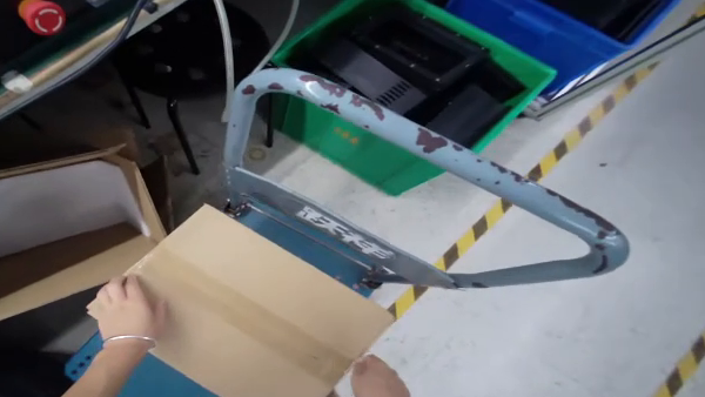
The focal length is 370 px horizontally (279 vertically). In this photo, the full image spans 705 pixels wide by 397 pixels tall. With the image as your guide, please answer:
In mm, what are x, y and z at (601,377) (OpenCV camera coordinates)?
(757, 746, 1318)

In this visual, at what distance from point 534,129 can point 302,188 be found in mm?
826

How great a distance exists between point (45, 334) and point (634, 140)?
2.042 meters

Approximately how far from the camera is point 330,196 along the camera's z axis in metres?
1.214

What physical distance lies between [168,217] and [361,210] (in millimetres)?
645

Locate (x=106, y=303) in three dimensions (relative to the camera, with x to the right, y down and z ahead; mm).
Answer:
(-307, 176, 409)

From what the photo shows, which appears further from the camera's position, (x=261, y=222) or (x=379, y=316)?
(x=261, y=222)

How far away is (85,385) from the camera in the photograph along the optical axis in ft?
0.974

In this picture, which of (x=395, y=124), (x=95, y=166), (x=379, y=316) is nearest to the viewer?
(x=395, y=124)

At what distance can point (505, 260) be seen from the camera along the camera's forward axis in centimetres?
128.3

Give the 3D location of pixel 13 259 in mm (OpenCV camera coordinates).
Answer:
(-779, 185, 712)

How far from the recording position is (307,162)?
119.4 centimetres

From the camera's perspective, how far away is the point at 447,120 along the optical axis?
3.069 ft

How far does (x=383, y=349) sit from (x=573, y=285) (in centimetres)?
69.2

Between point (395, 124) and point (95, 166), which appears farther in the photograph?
point (95, 166)

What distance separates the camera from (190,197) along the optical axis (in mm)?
1062

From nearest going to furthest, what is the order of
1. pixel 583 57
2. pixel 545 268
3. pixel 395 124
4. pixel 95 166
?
pixel 395 124 < pixel 545 268 < pixel 95 166 < pixel 583 57

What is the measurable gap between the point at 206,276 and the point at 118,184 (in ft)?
1.788

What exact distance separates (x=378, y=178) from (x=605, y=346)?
1.009 m

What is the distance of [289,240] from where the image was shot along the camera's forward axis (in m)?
0.930

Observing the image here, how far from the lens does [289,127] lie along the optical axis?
3.802 feet

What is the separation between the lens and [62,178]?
0.762 meters

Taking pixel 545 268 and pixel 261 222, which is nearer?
pixel 545 268
